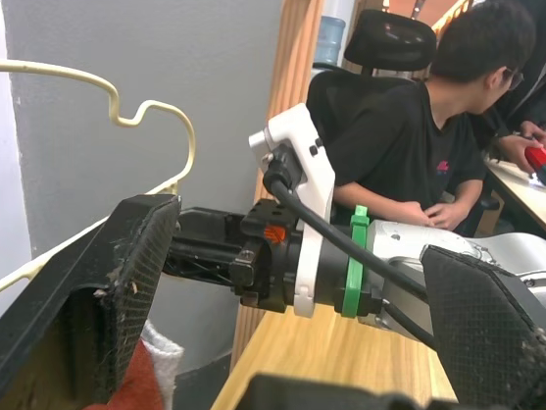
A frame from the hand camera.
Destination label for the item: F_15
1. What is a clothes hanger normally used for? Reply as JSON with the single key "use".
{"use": "hanging up clothes"}
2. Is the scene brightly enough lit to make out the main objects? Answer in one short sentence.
Yes, the scene is lit well enough to make out the main objects.
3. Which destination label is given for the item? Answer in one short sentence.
The destination label given is F_15.
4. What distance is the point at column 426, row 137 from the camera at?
0.938 meters
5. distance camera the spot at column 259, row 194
0.530 meters
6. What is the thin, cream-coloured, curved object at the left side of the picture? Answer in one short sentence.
It looks like a clothes hanger.
